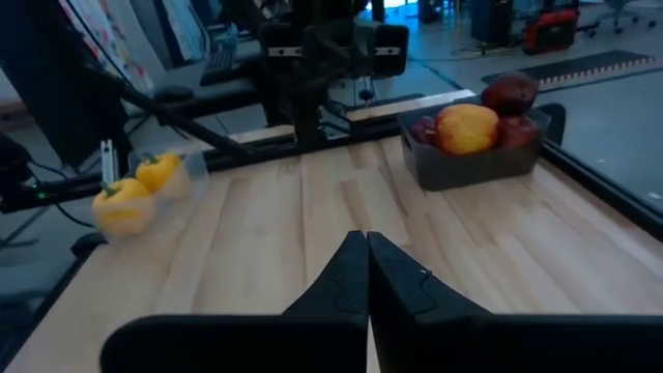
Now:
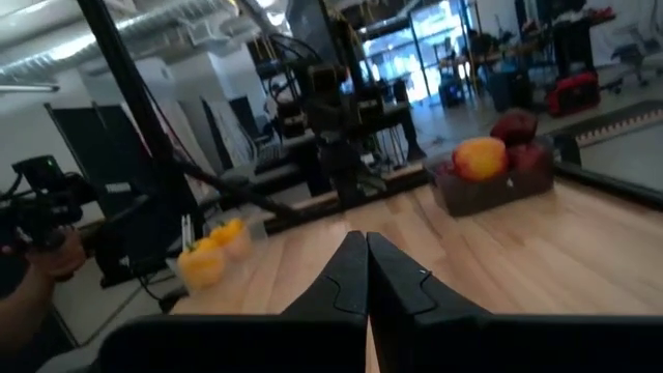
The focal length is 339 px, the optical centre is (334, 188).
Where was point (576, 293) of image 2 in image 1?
hidden
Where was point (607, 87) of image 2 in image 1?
[583, 29]
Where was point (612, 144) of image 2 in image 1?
[572, 93]
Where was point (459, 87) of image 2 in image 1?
[440, 1]
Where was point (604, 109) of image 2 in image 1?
[575, 53]
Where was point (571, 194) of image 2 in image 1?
[551, 183]
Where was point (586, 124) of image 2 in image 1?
[555, 68]
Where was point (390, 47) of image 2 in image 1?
out of view
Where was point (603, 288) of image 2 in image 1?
hidden
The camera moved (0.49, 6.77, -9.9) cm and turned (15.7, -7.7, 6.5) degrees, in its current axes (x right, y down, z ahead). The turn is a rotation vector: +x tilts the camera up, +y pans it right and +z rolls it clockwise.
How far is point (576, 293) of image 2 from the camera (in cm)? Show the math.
Same point in image 1: hidden, so can't triangulate
Depth ~ 33.5 cm
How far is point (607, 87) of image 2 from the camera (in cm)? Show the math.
Same point in image 1: (583, 29)
Lens distortion: small
Corrected for the turn = (583, 29) rotated by (-15.7, 7.7, -6.5) degrees = (615, 92)
Shift in x = 615 - 607 = 8 px, too small to triangulate
Depth ~ 397.7 cm
